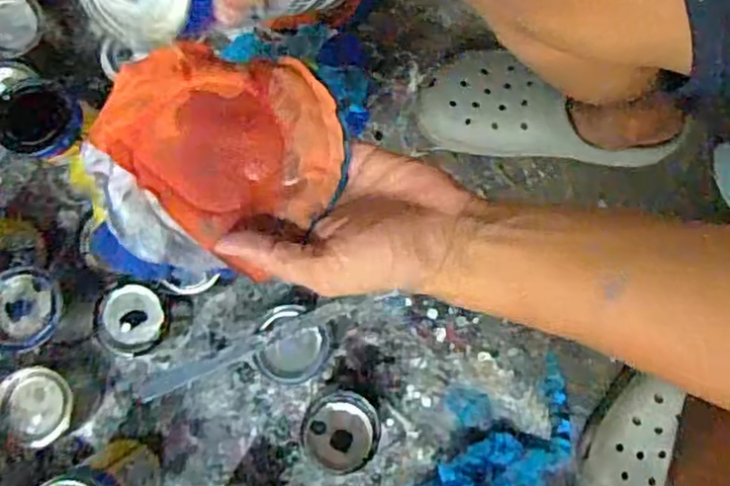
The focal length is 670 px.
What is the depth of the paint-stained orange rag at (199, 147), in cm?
40.1
